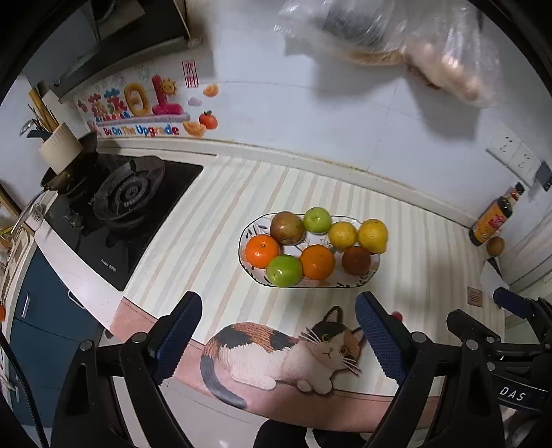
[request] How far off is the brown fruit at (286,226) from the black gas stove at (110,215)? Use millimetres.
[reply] ~468 mm
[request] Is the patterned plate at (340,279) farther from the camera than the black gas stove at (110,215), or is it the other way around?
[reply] the black gas stove
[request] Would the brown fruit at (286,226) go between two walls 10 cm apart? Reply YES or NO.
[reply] YES
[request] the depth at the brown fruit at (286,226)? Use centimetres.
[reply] ~37.5 cm
